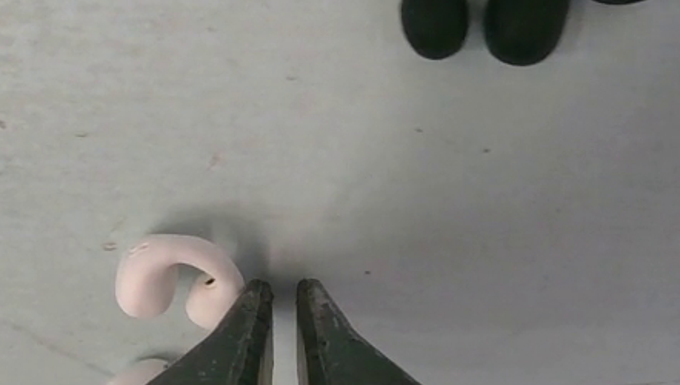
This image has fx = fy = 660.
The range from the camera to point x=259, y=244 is 143 millimeters.
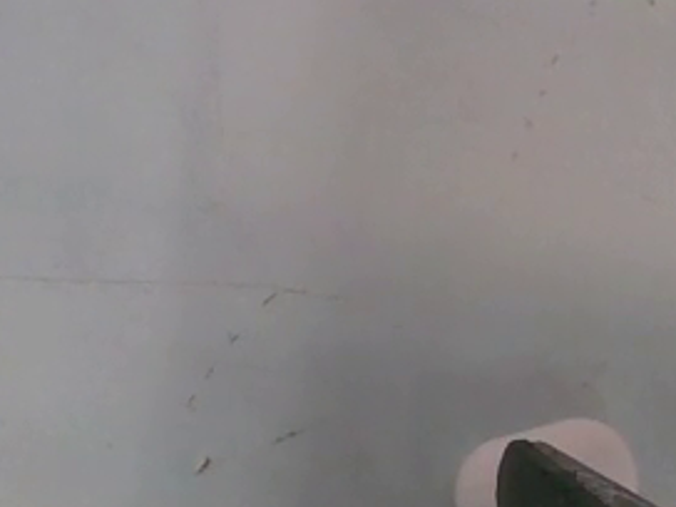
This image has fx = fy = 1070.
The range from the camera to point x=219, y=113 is 384 millimeters.
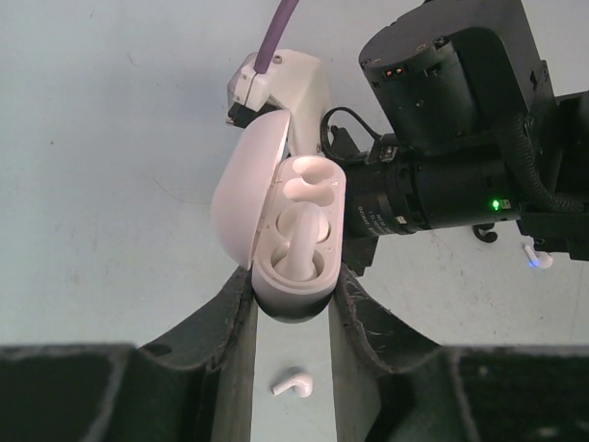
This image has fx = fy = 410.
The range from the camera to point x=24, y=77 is 393 millimeters.
